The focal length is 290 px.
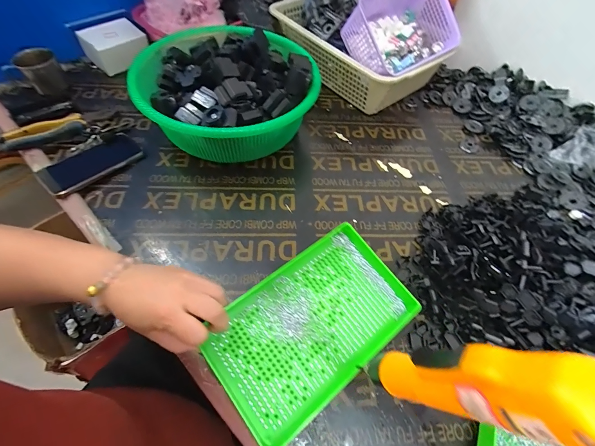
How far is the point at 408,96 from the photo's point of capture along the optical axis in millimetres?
711

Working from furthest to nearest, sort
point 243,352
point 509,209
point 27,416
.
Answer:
point 509,209 → point 243,352 → point 27,416

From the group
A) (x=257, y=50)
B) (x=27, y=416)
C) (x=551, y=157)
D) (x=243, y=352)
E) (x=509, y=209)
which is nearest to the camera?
(x=27, y=416)

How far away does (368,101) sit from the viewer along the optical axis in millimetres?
621

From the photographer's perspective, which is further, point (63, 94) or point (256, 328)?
point (63, 94)

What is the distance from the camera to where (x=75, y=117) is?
55.3 cm

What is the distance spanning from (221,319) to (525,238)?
415 mm

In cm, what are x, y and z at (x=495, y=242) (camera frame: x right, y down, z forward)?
(28.6, 2.8, 41.4)

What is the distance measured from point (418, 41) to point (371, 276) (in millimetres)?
535

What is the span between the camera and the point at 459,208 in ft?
1.701

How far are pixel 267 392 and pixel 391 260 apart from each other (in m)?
0.272

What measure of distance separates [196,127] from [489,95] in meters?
0.692

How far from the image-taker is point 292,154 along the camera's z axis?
58.5 centimetres

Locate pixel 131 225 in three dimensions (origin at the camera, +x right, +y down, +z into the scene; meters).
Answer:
(-0.270, 0.004, 0.467)

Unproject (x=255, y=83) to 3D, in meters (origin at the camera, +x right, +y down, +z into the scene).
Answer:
(-0.076, -0.251, 0.514)

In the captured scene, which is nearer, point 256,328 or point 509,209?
point 256,328

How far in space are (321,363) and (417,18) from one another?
2.426 feet

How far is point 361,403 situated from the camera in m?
0.357

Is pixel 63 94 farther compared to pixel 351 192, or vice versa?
pixel 63 94

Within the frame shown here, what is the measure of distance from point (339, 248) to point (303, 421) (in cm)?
21.3

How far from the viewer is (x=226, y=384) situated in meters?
0.319

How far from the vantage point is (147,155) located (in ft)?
1.792

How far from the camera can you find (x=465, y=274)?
0.422 m
